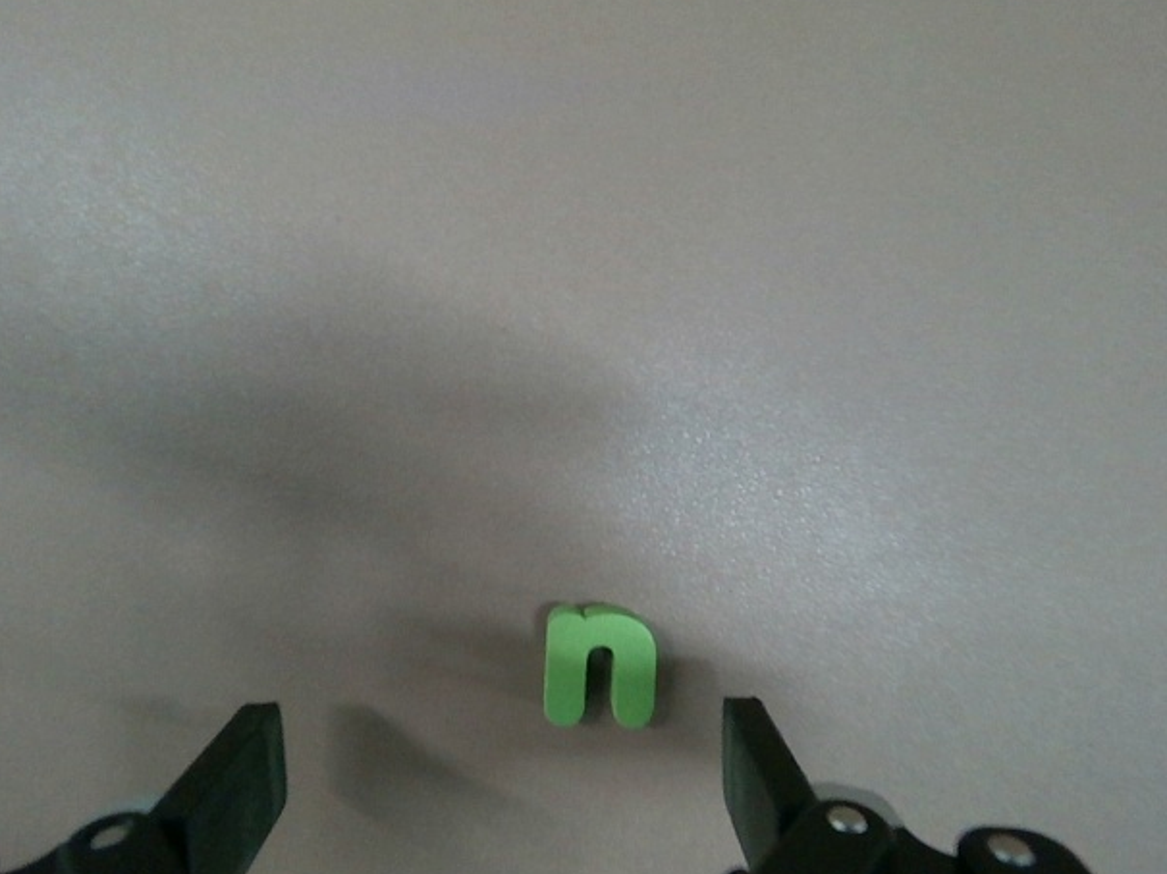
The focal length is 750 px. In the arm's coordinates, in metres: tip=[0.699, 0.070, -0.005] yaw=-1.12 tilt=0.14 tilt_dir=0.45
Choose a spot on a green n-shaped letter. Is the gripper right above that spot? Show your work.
Green n-shaped letter: pixel (577, 631)
Spot straight below the gripper: (504, 712)
Gap right in the image ~ 0.016 m
Gap up in the image ~ 0.019 m
Image right, in the arm's axes = (cos(yaw), sin(yaw)) = (cos(-1.12), sin(-1.12)) = (0.436, -0.900)
Image up, in the arm's axes = (-sin(yaw), cos(yaw)) = (0.900, 0.436)
Move = gap right * image right + gap up * image up = 0.016 * (0.436, -0.900) + 0.019 * (0.900, 0.436) = (0.024, -0.006) m
Goal = tip + move = (0.699, 0.070) + (0.024, -0.006) = (0.723, 0.064) m
Length of the move = sqrt(0.024**2 + (-0.006)**2) = 0.025 m
Lined up (within 0.02 m)? 0.025 >= 0.02, so no
